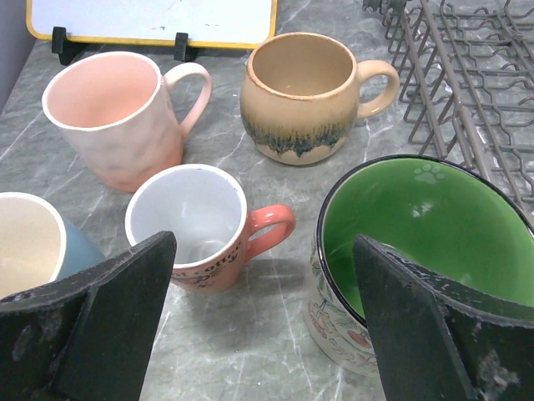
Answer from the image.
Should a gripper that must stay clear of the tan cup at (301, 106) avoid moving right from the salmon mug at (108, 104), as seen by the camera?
yes

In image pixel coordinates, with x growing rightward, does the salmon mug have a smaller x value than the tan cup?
yes

